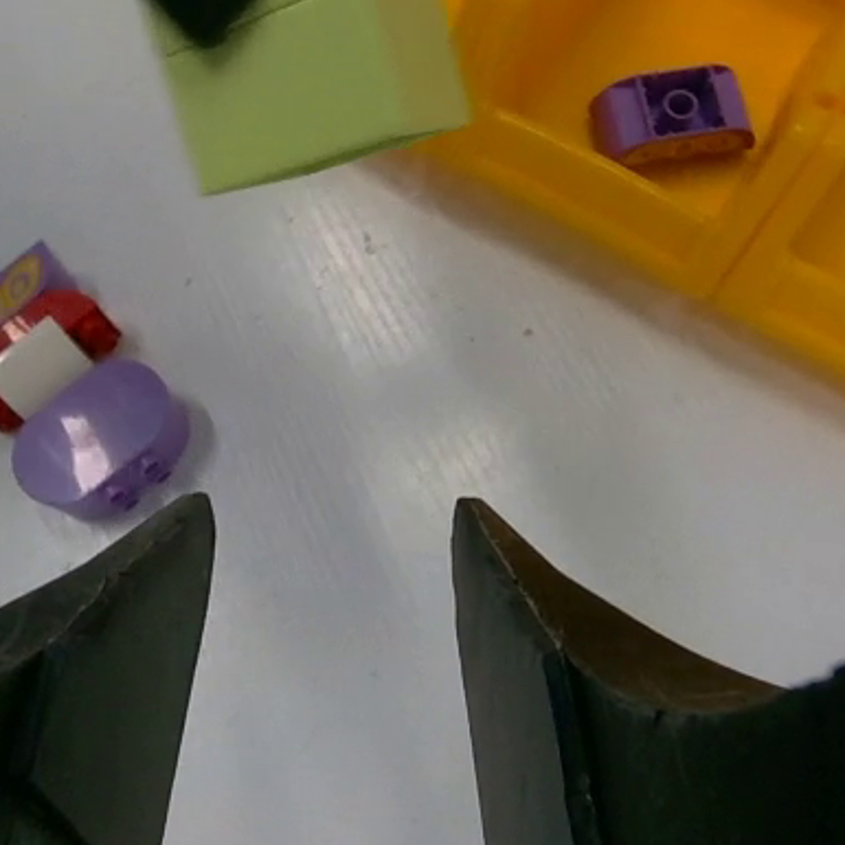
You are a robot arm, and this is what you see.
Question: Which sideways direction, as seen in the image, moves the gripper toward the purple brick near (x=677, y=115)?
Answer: Right

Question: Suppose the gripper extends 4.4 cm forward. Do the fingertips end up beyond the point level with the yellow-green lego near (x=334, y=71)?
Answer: Yes

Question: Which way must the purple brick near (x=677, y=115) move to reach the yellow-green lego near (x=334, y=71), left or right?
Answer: Left

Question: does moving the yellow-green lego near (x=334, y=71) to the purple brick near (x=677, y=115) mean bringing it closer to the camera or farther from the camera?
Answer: Farther

